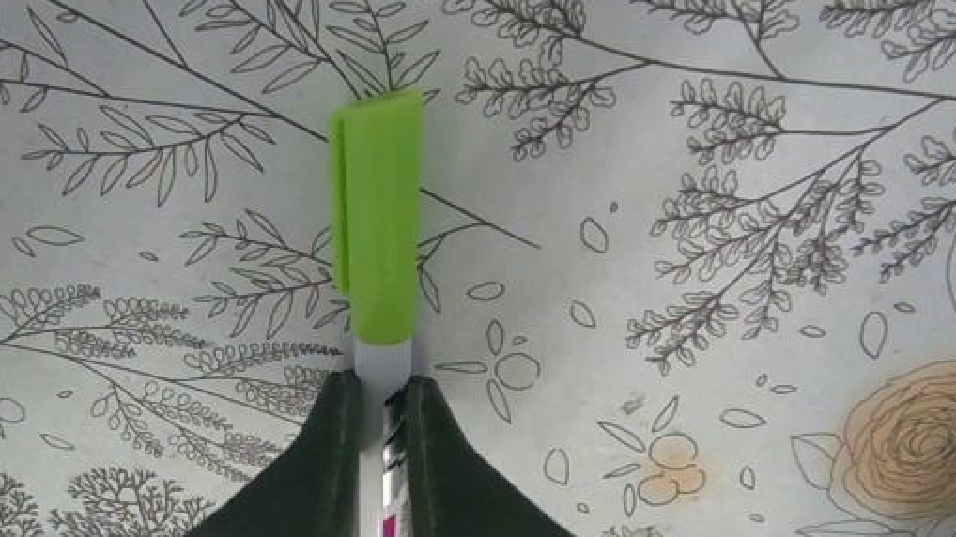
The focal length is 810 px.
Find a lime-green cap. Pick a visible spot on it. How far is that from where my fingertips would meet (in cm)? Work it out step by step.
Where the fingertips would meet: at (390, 390), depth ≈ 14.9 cm
Lime-green cap: at (372, 124), depth ≈ 12.0 cm
Forward = object depth − fingertip depth = 12.0 − 14.9 = -2.9 cm
Right of the fingertips ≈ -0.2 cm
Down from the fingertips ≈ -4.3 cm
Total distance = √(forward² + right² + down²) = √((-2.9)² + (-0.2)² + (-4.3)²) = 5.2 cm
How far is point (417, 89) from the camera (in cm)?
12.6
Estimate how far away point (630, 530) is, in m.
0.17
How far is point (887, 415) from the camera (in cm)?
15.4
